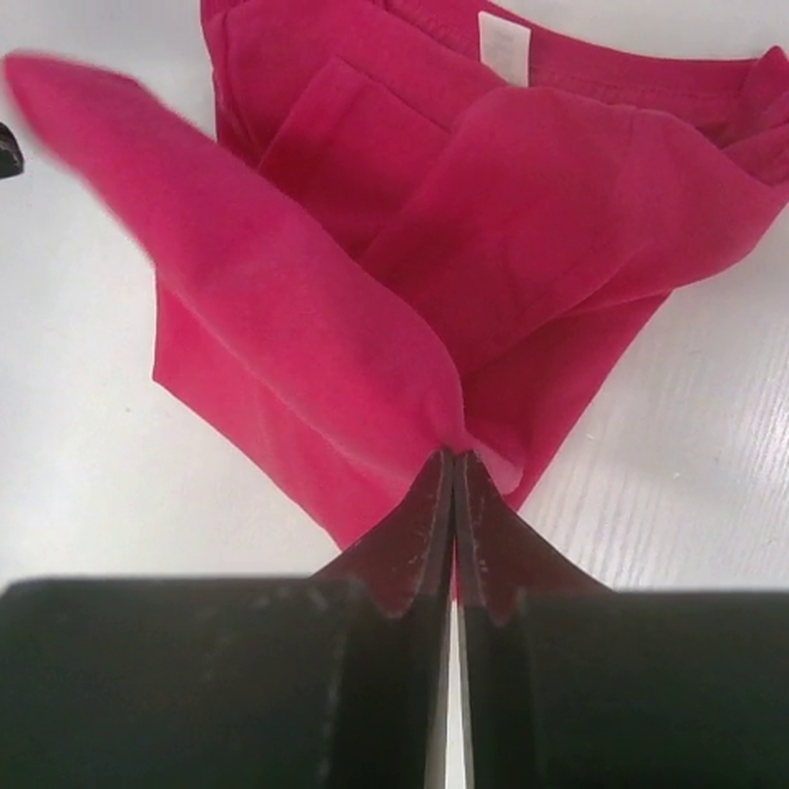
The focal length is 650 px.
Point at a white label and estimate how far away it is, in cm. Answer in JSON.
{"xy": [503, 40], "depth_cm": 27.3}
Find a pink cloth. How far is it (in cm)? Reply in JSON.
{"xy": [433, 250], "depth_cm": 28.6}
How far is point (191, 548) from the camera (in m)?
0.385
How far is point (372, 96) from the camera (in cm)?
29.2
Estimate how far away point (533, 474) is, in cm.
28.7
